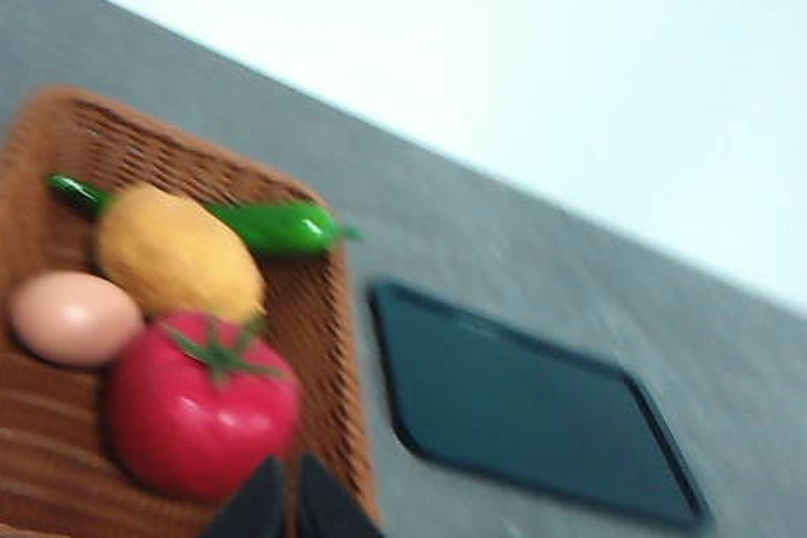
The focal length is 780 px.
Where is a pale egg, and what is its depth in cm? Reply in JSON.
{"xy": [73, 319], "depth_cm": 35.2}
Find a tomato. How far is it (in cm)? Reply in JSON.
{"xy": [203, 410], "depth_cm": 30.9}
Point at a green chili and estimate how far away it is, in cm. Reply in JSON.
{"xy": [275, 229], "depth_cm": 45.3}
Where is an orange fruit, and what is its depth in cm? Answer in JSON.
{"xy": [180, 251], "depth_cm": 39.0}
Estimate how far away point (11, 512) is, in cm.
31.3
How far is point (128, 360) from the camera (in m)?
0.328
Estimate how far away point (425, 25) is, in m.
0.746
